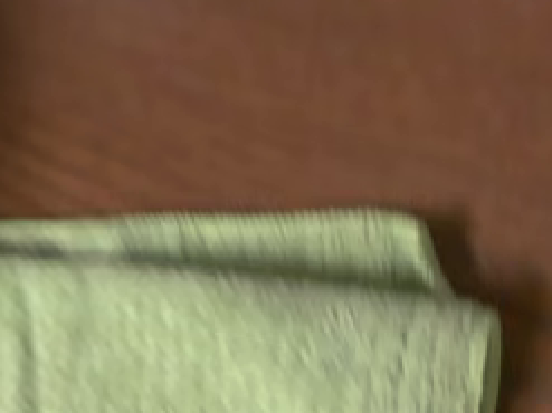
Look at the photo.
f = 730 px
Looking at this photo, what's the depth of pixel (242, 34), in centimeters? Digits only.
27.1
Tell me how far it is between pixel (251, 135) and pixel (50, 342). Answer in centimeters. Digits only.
10.3
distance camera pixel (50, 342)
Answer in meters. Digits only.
0.251
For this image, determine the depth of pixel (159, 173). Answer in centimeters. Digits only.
26.9
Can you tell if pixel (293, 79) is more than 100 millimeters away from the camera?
yes
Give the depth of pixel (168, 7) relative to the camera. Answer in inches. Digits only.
11.4
